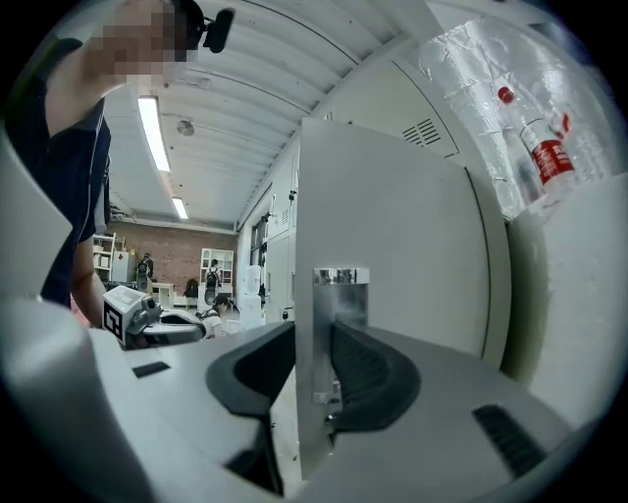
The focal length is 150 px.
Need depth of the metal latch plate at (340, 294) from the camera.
0.11 meters
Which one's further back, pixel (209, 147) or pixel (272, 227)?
Pixel (209, 147)
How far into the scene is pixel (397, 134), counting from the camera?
0.25 meters
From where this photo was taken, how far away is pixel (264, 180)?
2.41 meters
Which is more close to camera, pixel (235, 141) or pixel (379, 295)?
Pixel (379, 295)
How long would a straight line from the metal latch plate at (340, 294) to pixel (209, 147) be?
2.63 meters
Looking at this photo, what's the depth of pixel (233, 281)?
4.23 meters
